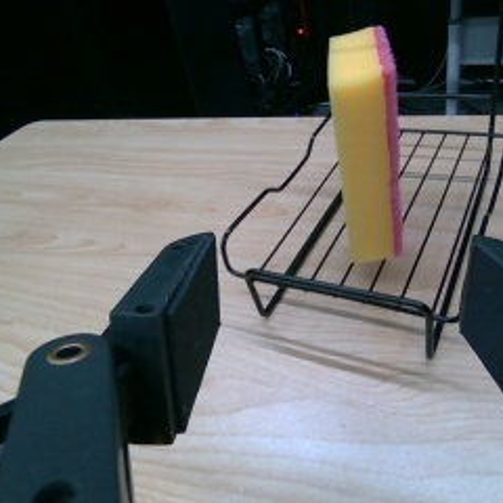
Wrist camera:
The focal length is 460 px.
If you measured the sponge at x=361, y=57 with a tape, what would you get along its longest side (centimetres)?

12.2 centimetres

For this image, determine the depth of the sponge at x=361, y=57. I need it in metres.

0.214 metres

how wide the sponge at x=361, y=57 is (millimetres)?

28 millimetres

